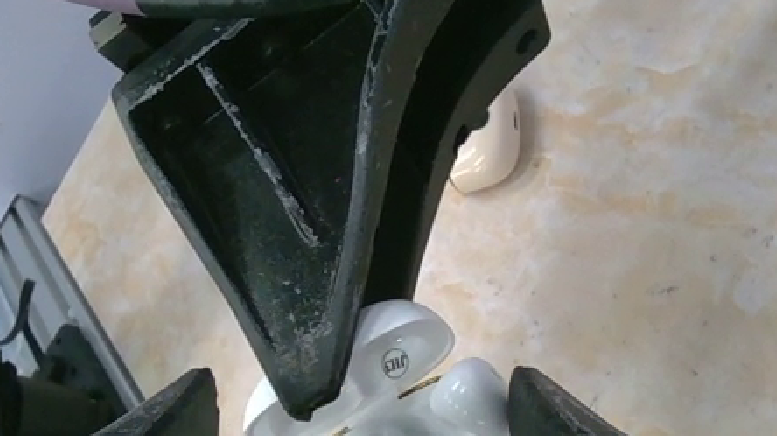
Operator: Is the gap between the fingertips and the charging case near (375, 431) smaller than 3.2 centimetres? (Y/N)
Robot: Y
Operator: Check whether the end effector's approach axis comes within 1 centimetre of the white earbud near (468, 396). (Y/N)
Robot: N
